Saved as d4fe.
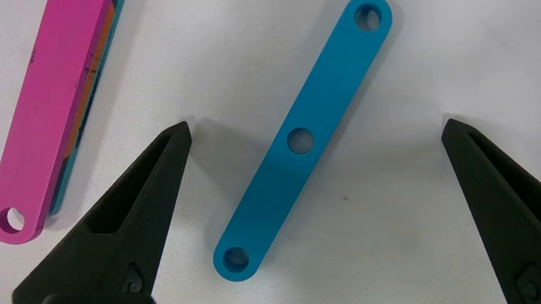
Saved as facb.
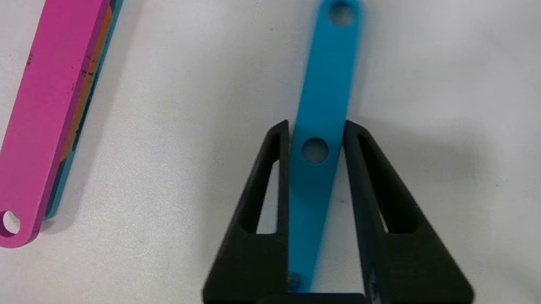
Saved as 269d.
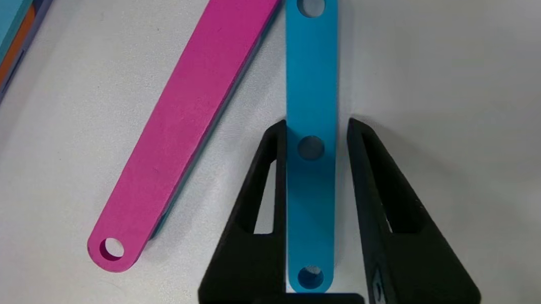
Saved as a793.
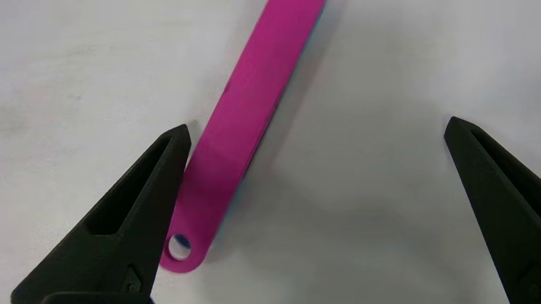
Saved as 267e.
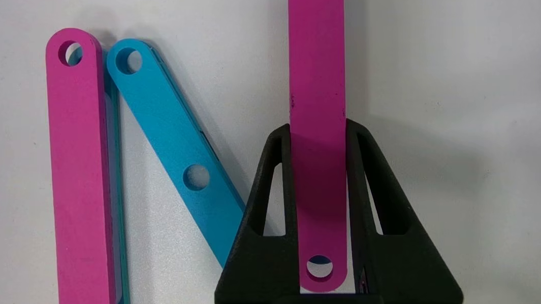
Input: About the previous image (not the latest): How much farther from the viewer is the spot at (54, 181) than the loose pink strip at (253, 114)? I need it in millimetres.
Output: 22 mm.
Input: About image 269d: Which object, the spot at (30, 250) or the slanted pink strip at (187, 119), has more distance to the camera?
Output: The spot at (30, 250).
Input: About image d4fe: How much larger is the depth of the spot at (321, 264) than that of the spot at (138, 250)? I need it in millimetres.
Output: 48 mm.
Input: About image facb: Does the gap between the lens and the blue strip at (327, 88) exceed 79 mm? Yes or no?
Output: Yes.
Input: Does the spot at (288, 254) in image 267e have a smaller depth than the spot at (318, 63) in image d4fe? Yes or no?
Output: Yes.
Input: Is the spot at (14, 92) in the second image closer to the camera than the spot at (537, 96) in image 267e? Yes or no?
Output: No.
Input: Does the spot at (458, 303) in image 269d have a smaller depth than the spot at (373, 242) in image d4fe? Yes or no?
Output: Yes.
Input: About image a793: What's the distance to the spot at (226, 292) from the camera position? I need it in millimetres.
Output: 130 mm.
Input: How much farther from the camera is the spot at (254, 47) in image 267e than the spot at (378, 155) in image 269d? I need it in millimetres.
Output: 25 mm.
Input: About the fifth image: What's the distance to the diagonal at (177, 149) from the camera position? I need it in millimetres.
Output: 126 mm.
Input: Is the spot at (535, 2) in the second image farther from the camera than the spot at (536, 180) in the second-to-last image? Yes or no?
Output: Yes.
